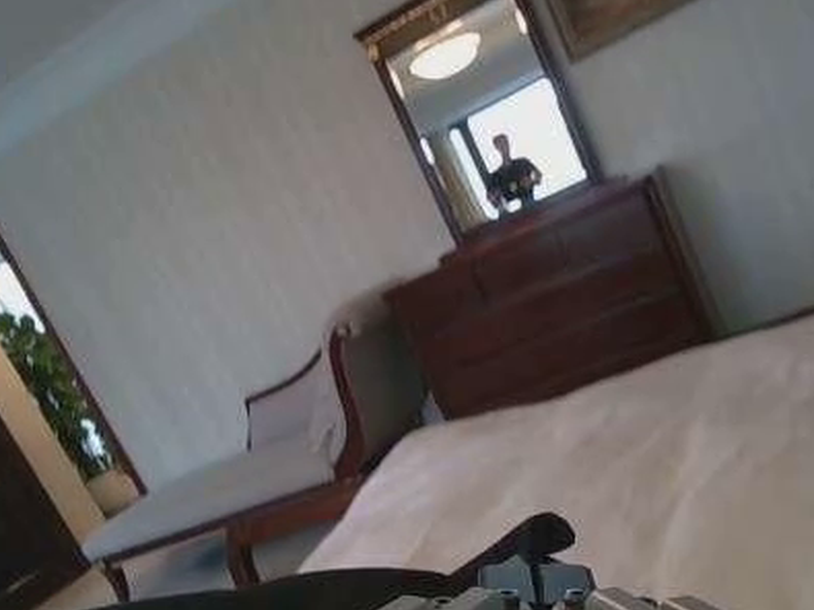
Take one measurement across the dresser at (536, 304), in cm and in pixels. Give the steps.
Actual size ≈ 113.0 cm
Edge pixels: (415, 348), (687, 251)
Apparent size = √((687 − 415)² + (348 − 251)²) = 289 px
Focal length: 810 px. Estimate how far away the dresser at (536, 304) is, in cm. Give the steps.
Distance = focal length × actual size / apparent size = 810 × 113.0 / 289 = 316.7 cm
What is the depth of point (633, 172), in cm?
330.7
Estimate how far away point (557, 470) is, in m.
1.193
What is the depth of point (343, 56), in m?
3.431
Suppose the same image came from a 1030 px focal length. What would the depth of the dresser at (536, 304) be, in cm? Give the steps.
Distance = focal length × actual size / apparent size = 1030 × 113.0 / 289 = 402.7 cm
